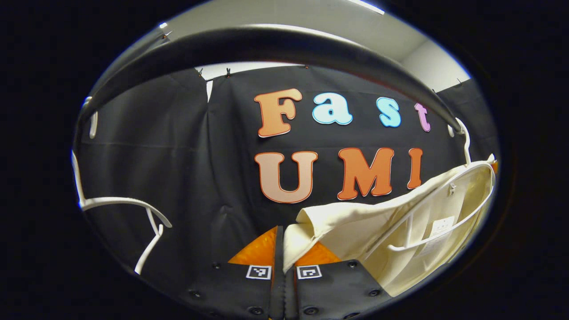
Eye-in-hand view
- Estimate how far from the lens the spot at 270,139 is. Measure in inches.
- Close to 28.4 inches.
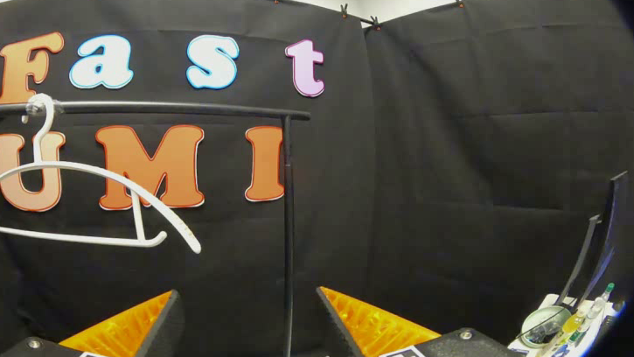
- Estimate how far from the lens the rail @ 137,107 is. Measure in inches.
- Close to 12.5 inches.
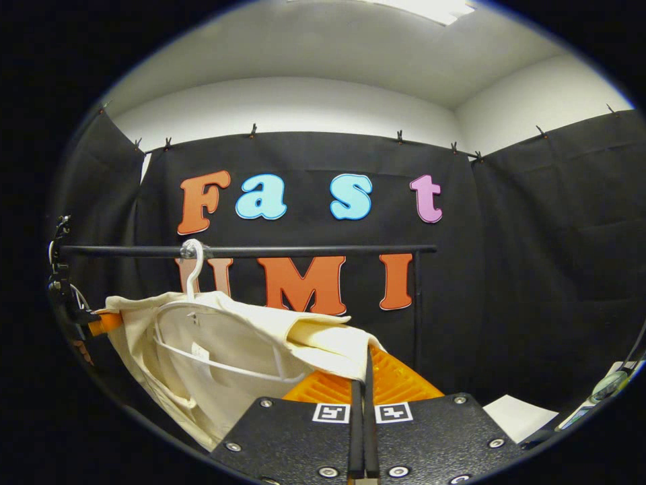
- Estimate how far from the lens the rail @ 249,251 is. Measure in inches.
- Close to 12.5 inches.
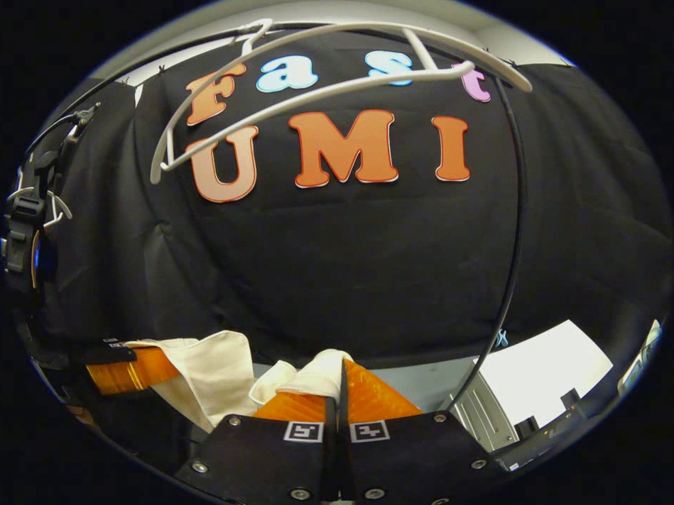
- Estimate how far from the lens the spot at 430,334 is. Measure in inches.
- Close to 43.2 inches.
